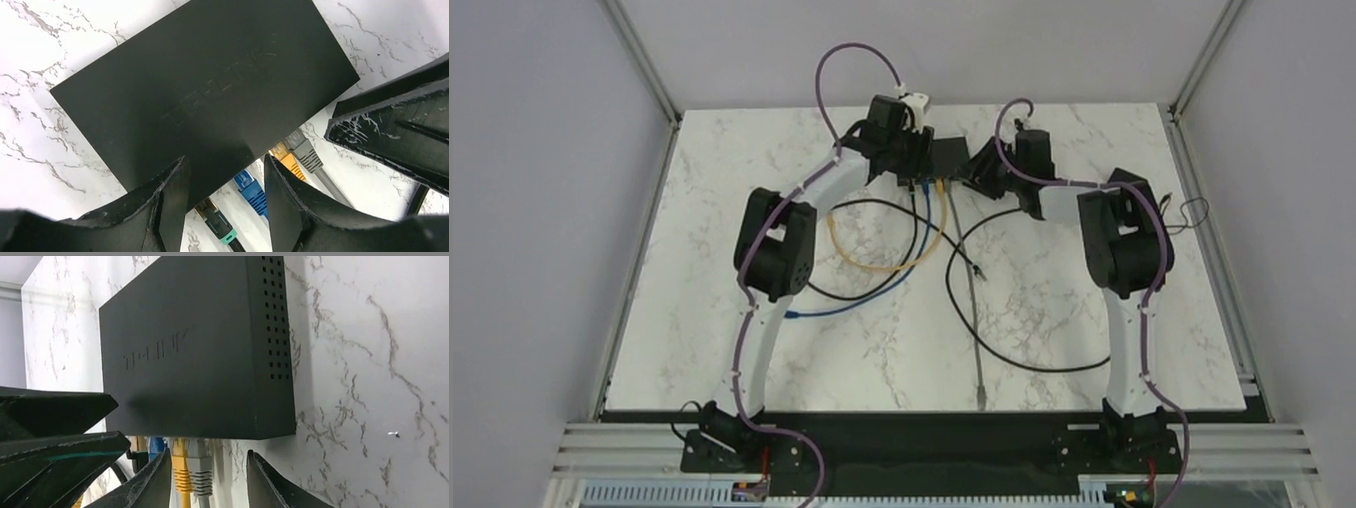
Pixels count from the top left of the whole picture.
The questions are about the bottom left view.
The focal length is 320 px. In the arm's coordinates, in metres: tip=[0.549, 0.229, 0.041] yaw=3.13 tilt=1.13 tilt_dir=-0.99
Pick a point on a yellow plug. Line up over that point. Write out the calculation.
Yellow plug: at (181, 468)
Going straight down, the gripper lands at: (246, 454)
Offset right in the image ≈ -0.037 m
Offset up in the image ≈ -0.009 m
Image right, in the arm's axes = (cos(yaw), sin(yaw)) = (cos(3.13), sin(3.13)) = (-1.000, 0.012)
Image up, in the arm's axes = (-sin(yaw), cos(yaw)) = (-0.012, -1.000)
Move = offset right × image right + offset up × image up = -0.037 × (-1.000, 0.012) + (-0.009) × (-0.012, -1.000) = (0.037, 0.009) m
Goal = tip + move = (0.549, 0.229) + (0.037, 0.009) = (0.586, 0.238) m
Distance to move = √(0.037² + 0.009²) = 0.038 m
Lined up before the move (within 0.02 m)? 0.038 ≥ 0.02, so no
